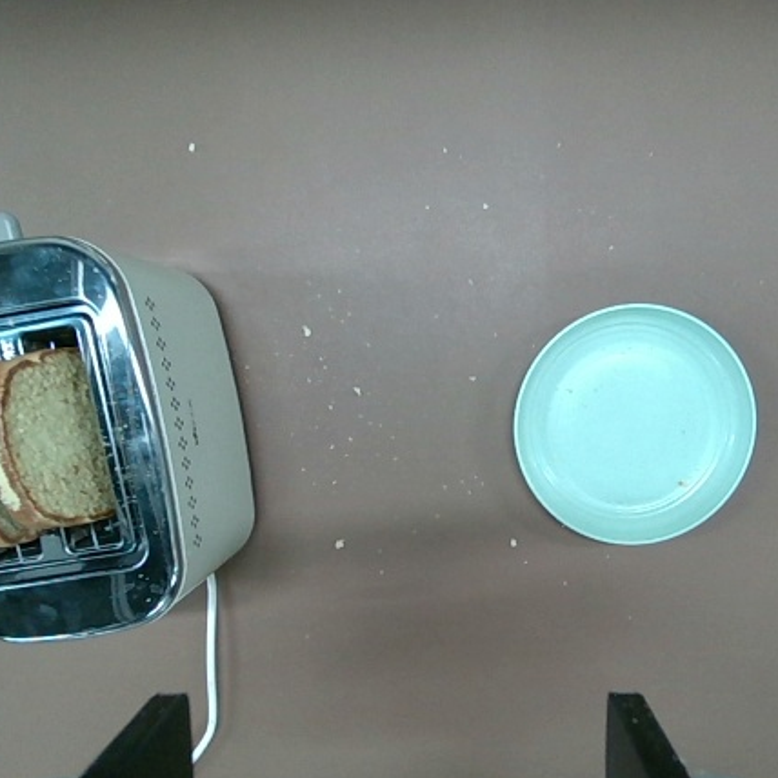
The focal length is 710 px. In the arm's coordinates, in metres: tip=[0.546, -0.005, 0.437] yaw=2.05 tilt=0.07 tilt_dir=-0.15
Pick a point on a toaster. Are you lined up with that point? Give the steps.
Toaster: at (197, 437)
Where the gripper would land: (454, 441)
Gap right in the picture ~ -0.175 m
Gap up in the picture ~ 0.022 m
Picture right, in the arm's axes = (cos(yaw), sin(yaw)) = (cos(2.05), sin(2.05)) = (-0.461, 0.887)
Picture up, in the arm's axes = (-sin(yaw), cos(yaw)) = (-0.887, -0.461)
Move = gap right * picture right + gap up * picture up = -0.175 * (-0.461, 0.887) + 0.022 * (-0.887, -0.461) = (0.061, -0.165) m
Goal = tip + move = (0.546, -0.005) + (0.061, -0.165) = (0.607, -0.170) m
Length of the move = sqrt(0.061**2 + (-0.165)**2) = 0.176 m
Lined up (within 0.02 m)? 0.176 >= 0.02, so no
